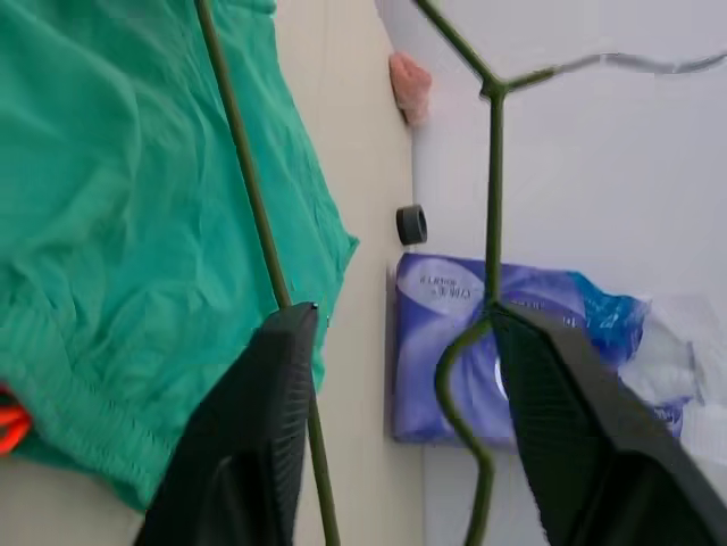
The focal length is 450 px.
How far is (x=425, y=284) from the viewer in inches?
22.35

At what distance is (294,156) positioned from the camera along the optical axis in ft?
1.16

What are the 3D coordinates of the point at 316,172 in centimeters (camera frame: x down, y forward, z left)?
(-9.2, 39.7, 4.0)

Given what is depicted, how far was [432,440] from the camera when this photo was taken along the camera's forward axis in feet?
1.65

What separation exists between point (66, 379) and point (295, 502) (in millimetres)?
123

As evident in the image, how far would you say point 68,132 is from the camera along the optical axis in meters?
0.16

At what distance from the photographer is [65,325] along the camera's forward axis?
15.1 cm

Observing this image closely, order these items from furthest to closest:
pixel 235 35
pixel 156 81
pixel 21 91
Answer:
pixel 235 35, pixel 156 81, pixel 21 91

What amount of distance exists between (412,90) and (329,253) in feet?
1.58

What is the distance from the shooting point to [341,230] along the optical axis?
0.45 m

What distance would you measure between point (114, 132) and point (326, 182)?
267 millimetres

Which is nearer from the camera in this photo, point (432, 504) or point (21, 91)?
point (21, 91)

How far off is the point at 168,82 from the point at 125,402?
156mm

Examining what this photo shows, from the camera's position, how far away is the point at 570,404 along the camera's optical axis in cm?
6.7

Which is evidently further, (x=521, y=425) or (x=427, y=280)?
(x=427, y=280)

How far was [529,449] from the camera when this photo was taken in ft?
0.27

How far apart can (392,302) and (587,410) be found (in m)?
0.54

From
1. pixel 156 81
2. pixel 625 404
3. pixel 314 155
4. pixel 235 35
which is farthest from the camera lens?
pixel 314 155

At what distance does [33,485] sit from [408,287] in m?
0.45

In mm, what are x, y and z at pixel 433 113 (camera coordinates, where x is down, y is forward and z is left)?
(-314, 861, -137)

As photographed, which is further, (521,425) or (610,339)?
(610,339)

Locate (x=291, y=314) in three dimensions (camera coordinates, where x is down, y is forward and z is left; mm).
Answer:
(8, 92, 14)

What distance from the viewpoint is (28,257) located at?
0.465ft
